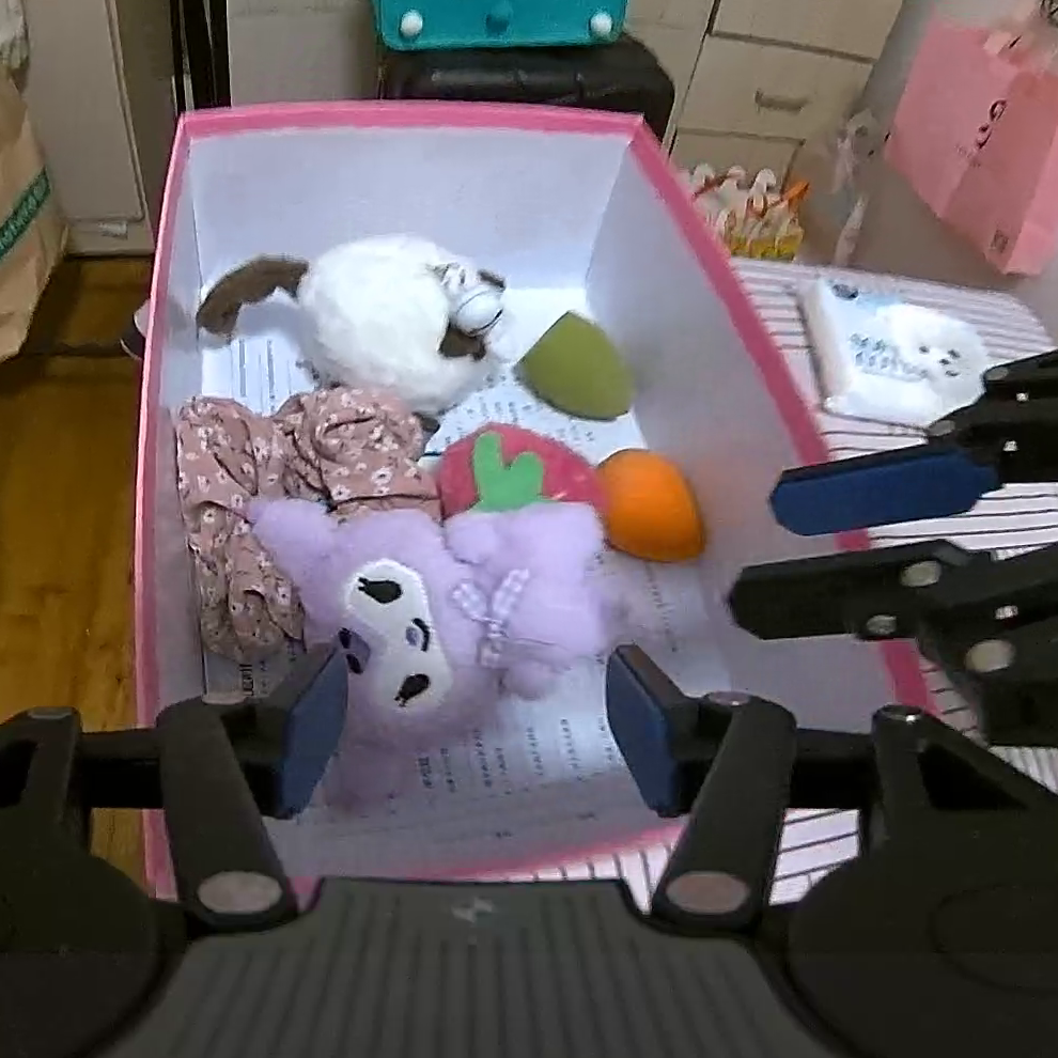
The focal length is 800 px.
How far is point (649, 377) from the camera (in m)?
0.355
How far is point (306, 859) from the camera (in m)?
0.242
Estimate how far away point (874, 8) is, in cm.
101.3
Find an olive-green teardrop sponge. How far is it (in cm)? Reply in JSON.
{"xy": [573, 368], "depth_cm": 35.4}
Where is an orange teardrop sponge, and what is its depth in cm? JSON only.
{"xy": [650, 503], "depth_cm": 31.1}
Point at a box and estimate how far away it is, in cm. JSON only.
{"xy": [573, 204], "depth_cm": 37.1}
